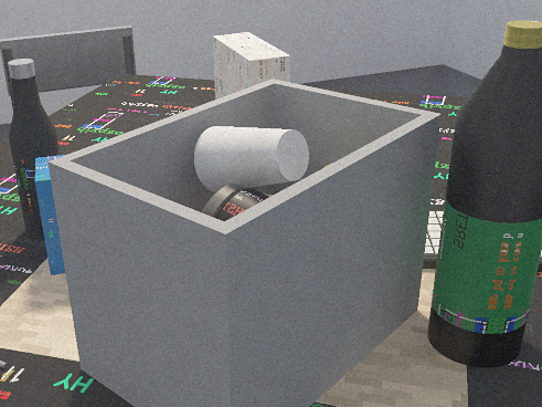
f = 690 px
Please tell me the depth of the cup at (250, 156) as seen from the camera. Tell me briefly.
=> Roughly 24.6 inches.
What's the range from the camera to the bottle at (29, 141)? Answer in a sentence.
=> It's 32.8 inches away.
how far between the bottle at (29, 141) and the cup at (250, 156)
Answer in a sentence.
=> My estimate is 13.8 inches.
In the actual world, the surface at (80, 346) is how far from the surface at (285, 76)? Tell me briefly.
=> approx 19.1 inches
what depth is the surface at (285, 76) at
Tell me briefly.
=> Maybe 37.7 inches.
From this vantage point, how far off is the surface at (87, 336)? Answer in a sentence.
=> I'd estimate 24.7 inches.
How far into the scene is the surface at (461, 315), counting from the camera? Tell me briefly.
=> Approximately 25.9 inches.
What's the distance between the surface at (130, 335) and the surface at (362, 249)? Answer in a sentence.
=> That's roughly 8.4 inches.
